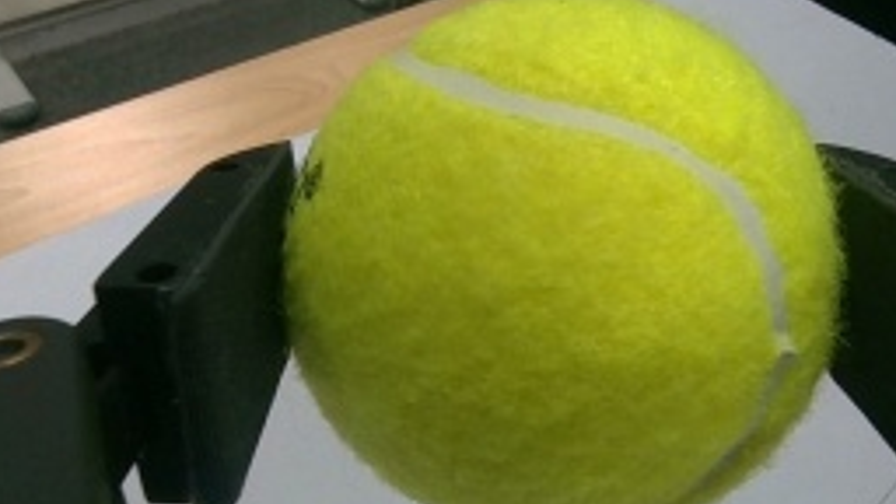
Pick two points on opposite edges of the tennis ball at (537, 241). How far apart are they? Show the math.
Real size ≈ 5.3 cm
Edges: (366, 70), (760, 464)
Size in pixels = √((760 − 366)² + (464 − 70)²) = 557 px
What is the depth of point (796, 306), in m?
0.07
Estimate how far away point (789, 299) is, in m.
0.07
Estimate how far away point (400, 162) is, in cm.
6.4
